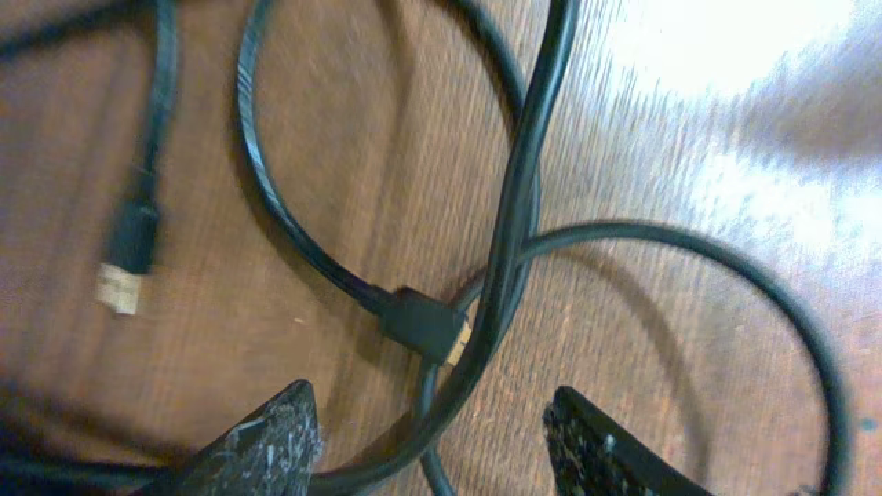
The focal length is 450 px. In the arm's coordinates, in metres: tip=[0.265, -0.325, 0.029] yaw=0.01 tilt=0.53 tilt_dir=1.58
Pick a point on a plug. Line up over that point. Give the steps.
Plug: pixel (127, 263)
Spot straight below the gripper: (438, 373)
Offset right in the image: about -0.092 m
Offset up in the image: about 0.031 m
Image right, in the arm's axes = (cos(yaw), sin(yaw)) = (cos(0.01), sin(0.01)) = (1.000, 0.010)
Image up, in the arm's axes = (-sin(yaw), cos(yaw)) = (-0.010, 1.000)
Move = offset right * image right + offset up * image up = -0.092 * (1.000, 0.010) + 0.031 * (-0.010, 1.000) = (-0.092, 0.030) m
Target = tip + move = (0.265, -0.325) + (-0.092, 0.030) = (0.173, -0.295) m
Length of the move = sqrt((-0.092)^2 + 0.030^2) = 0.097 m
Lined up before moving (within 0.02 m)? 0.097 >= 0.02, so no
